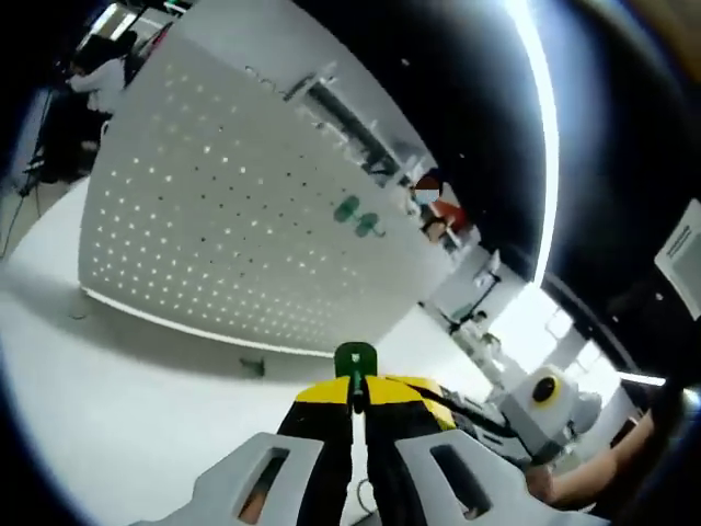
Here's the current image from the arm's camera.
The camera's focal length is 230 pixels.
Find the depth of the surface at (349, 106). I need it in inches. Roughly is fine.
73
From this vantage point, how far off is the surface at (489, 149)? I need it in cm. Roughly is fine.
238
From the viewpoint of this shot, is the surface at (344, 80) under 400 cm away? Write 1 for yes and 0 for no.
1
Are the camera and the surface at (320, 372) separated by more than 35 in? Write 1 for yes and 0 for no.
0
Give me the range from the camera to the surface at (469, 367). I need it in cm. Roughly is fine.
149
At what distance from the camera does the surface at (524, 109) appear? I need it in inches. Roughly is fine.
55
